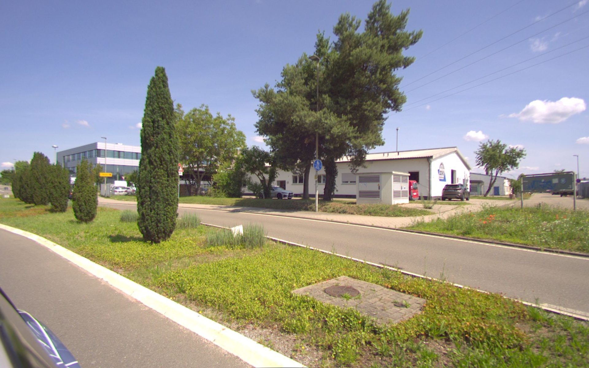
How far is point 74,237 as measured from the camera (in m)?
9.30

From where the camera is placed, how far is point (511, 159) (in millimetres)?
39076

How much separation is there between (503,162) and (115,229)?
147 ft

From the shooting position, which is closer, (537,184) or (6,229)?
(537,184)

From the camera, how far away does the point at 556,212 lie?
29.6 ft

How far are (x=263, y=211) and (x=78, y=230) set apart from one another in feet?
30.4

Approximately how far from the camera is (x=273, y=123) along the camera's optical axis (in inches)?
722

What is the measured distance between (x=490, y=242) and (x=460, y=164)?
121 feet

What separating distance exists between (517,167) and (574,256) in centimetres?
4012

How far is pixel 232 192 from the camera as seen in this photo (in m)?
29.5

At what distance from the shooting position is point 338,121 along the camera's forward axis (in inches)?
621

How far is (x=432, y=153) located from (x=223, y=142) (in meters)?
23.2

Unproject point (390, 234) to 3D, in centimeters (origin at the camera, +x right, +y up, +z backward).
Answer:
(306, -151, -929)

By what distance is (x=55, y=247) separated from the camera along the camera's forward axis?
24.6 feet

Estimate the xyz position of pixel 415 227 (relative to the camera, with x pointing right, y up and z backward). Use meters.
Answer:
(4.11, -1.40, -10.00)

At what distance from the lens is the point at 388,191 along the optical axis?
15.7 metres

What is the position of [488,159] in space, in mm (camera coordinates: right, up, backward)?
(25148, 2821, -38782)

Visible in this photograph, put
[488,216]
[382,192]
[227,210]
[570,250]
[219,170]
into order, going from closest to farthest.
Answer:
[570,250]
[488,216]
[382,192]
[227,210]
[219,170]

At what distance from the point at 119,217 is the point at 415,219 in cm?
1351

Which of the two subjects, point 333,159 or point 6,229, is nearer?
point 6,229

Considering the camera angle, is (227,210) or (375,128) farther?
(227,210)

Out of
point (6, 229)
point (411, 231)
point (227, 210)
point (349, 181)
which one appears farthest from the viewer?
point (349, 181)

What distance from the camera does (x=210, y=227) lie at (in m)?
11.4
